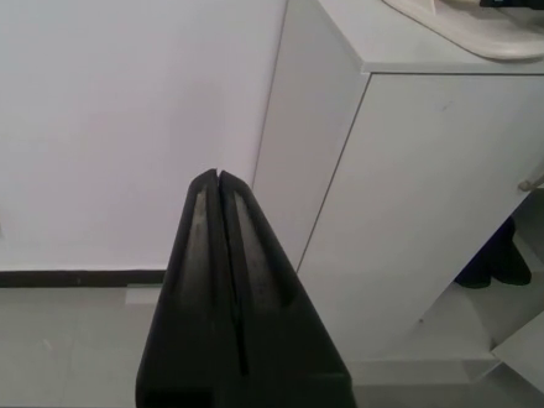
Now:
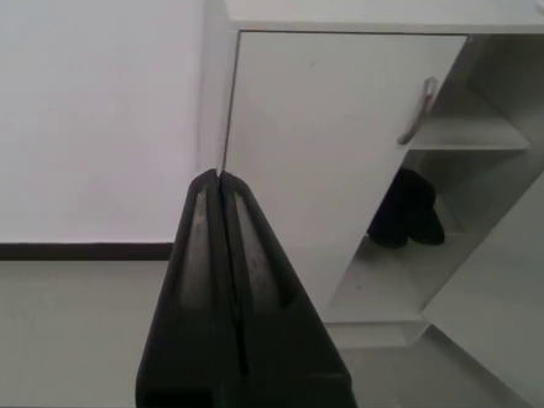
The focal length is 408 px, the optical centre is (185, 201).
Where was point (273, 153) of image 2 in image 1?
[377, 203]
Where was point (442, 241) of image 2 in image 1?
[528, 281]
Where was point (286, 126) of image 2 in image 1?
[398, 175]
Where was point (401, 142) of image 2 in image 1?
[522, 189]
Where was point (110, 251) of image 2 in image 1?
[149, 279]
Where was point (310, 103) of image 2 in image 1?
[432, 150]
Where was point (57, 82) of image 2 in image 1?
[107, 108]
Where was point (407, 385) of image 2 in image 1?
out of view
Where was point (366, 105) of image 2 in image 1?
[493, 151]
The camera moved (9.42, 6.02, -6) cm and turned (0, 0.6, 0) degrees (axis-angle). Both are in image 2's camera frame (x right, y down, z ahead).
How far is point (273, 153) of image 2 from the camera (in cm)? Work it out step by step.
In image 1: (377, 203)
Lens distortion: small
Without the rotation = (377, 203) rotated by (0, -0.6, 0) degrees = (372, 203)
Shift in x = 372 - 273 = 99 px
Pixels from centre = 372 - 185 = 187 px
Depth = (focal length × move right - pixels from centre × move ahead) / shift = (408 × 9.42 - 187 × (-6)) / 99 = (3843.36 - (-1122)) / 99 = 4965.36 / 99 = 50.2 cm
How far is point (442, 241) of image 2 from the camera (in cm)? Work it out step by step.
In image 1: (528, 281)
Lens distortion: small
Without the rotation = (528, 281) rotated by (0, -0.6, 0) degrees = (521, 280)
Shift in x = 521 - 442 = 79 px
Pixels from centre = 521 - 185 = 336 px
Depth = (focal length × move right - pixels from centre × move ahead) / shift = (408 × 9.42 - 336 × (-6)) / 79 = (3843.36 - (-2016)) / 79 = 5859.36 / 79 = 74.2 cm
